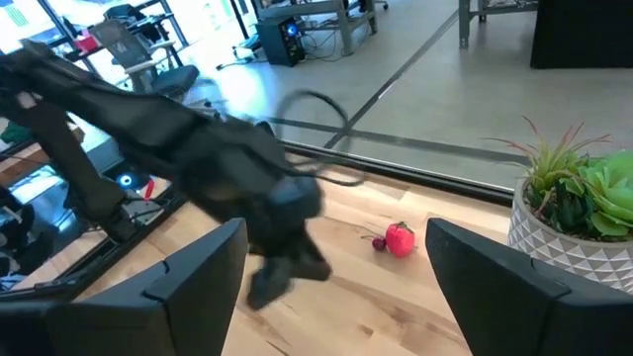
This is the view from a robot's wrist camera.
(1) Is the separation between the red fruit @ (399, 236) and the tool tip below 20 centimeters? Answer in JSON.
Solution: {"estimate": false}
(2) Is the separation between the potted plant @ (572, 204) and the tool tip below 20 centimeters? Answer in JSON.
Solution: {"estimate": false}
